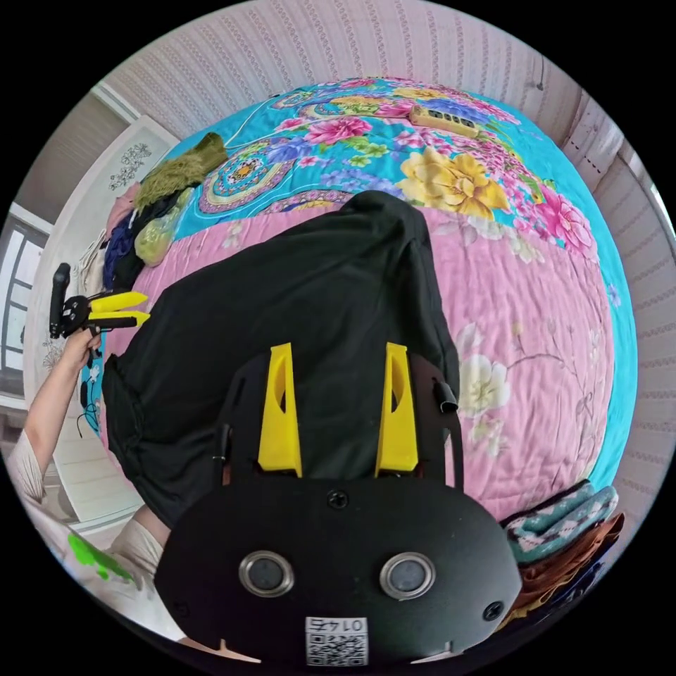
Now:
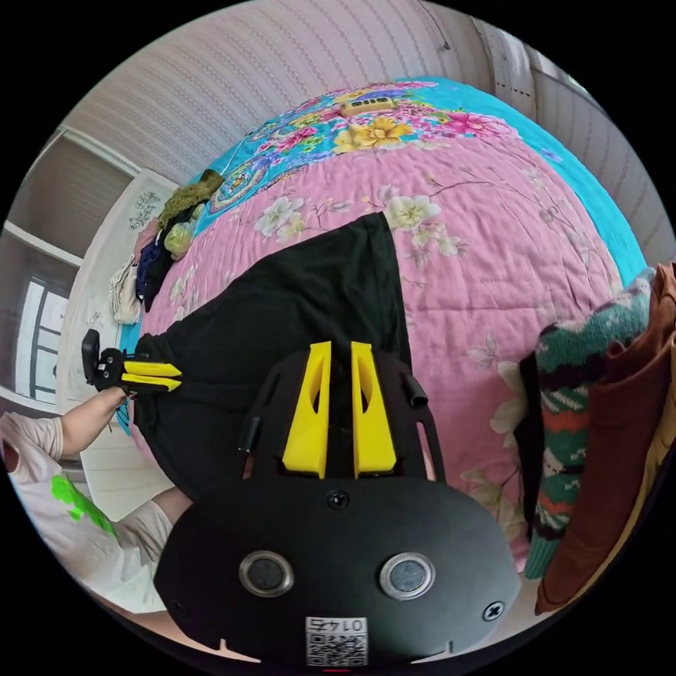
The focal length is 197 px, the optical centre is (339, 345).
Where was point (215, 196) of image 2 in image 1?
[210, 181]
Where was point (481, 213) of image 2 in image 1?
[538, 405]
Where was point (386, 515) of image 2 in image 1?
on the gripper
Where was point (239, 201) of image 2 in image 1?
[241, 210]
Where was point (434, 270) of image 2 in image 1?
[471, 468]
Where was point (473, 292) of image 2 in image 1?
[488, 489]
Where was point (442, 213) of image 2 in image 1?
[508, 402]
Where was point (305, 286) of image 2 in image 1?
[344, 460]
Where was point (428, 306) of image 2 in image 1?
hidden
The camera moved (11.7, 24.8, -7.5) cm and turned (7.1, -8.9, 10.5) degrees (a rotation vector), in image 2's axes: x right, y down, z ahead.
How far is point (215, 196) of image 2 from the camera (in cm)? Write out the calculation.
Same point in image 1: (210, 181)
Lens distortion: too large to triangulate
Depth by eye ≈ 56.9 cm
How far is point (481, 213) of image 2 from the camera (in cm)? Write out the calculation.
Same point in image 1: (538, 405)
Lens distortion: too large to triangulate
Depth by eye ≈ 20.6 cm
